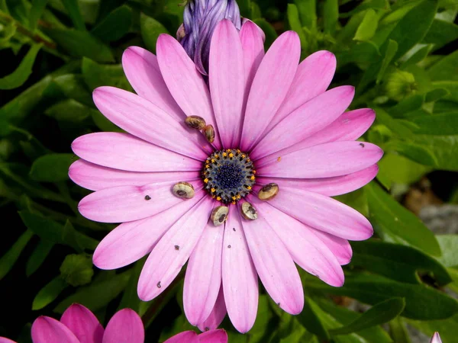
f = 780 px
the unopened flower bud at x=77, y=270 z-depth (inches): 7.3
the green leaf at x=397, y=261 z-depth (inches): 7.7
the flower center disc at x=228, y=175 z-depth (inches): 7.2
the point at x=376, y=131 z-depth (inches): 7.9
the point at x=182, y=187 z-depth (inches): 6.8
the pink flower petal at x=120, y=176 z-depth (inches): 6.5
